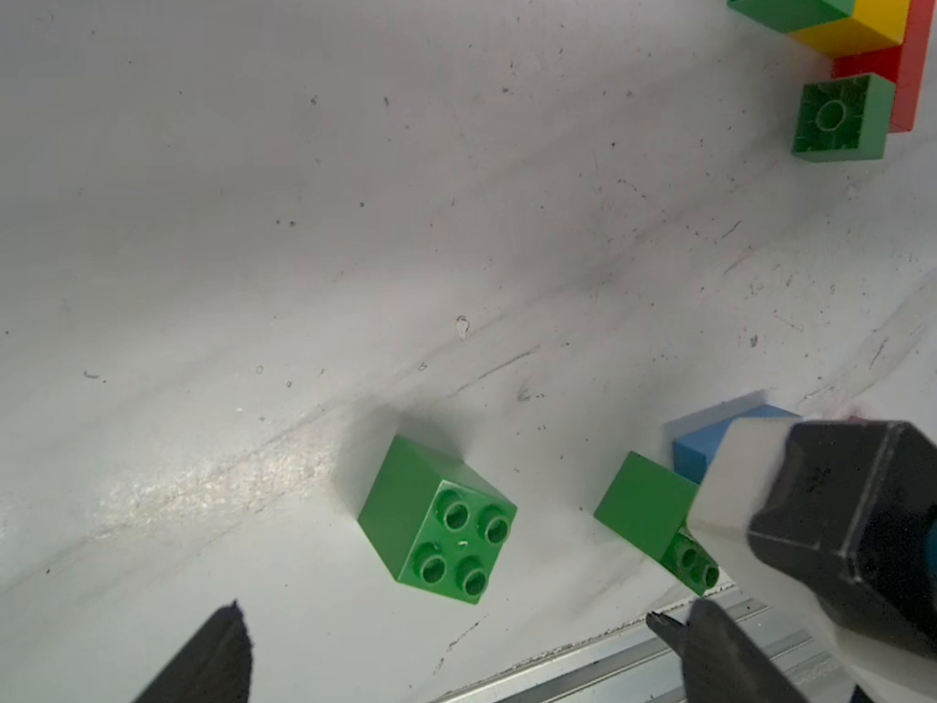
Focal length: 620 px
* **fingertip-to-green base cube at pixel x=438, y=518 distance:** 9.2 centimetres.
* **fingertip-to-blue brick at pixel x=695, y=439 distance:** 22.1 centimetres.
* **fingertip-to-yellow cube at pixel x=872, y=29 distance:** 29.4 centimetres.
